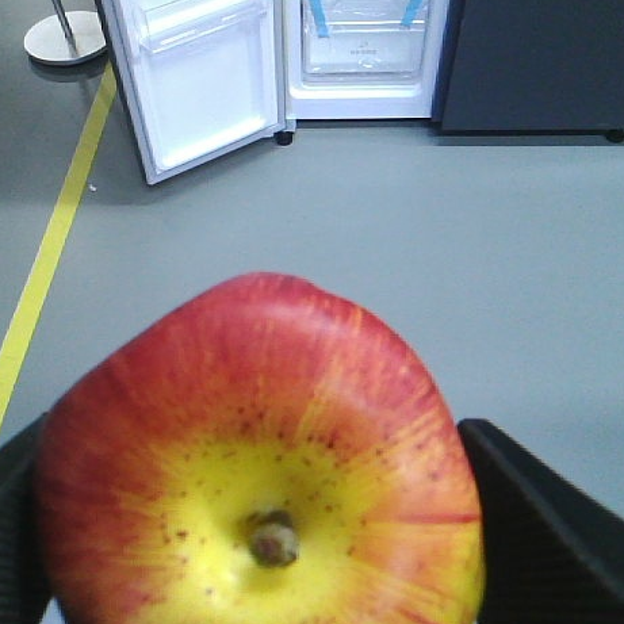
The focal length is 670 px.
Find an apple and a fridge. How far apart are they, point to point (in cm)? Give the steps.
Apple: pixel (253, 479), depth: about 9.8 cm
Fridge: pixel (221, 71), depth: about 146.1 cm
Offset in the image plane: about 53.1 cm
Depth offset = 146.1 - 9.8 = 136.3 cm
Total distance = sqrt(offset in the image plane^2 + depth offset^2) = sqrt(53.1^2 + 136.3^2) = 146.3 cm
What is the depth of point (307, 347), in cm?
9.9
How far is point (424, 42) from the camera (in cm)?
158.0
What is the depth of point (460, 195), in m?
1.564
